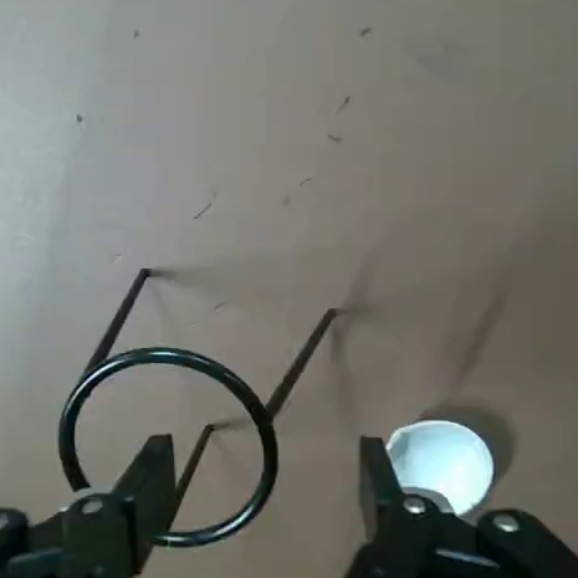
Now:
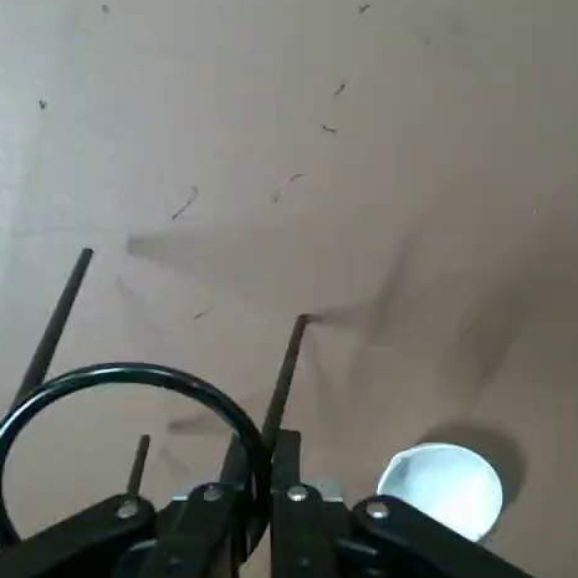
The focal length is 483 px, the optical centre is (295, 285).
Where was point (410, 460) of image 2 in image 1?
[410, 435]
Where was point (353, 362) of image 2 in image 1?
[357, 347]
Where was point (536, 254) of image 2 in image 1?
[520, 248]
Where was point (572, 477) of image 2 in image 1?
[556, 450]
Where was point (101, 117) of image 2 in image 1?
[131, 130]
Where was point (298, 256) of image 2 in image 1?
[308, 252]
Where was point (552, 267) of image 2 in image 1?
[534, 260]
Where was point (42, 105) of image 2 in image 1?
[79, 119]
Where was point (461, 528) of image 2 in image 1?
[456, 496]
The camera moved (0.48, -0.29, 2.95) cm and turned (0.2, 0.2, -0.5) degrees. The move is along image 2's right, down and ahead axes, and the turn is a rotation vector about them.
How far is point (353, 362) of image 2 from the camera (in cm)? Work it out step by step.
In image 1: (357, 347)
Lens distortion: small
Corrected for the turn = (357, 347) rotated by (-0.2, -0.2, 0.5) degrees = (355, 349)
Shift in y = 349 − 362 = -13 px
Pixels from centre = 349 − 285 = 64 px
Depth = (focal length × move down − pixels from centre × move ahead) / shift = (483 × (-0.29) − 64 × 2.95) / (-13) = (-140.07 − 188.8) / (-13) = -328.87 / (-13) = 25.3 cm
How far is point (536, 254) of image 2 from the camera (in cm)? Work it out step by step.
In image 1: (520, 248)
Lens distortion: small
Corrected for the turn = (520, 248) rotated by (-0.2, -0.2, 0.5) degrees = (518, 252)
Shift in x = 518 − 536 = -18 px
Pixels from centre = 518 − 295 = 223 px
Depth = (focal length × move right − pixels from centre × move ahead) / shift = (483 × 0.48 − 223 × 2.95) / (-18) = (231.84 − 657.85) / (-18) = -426.01 / (-18) = 23.7 cm
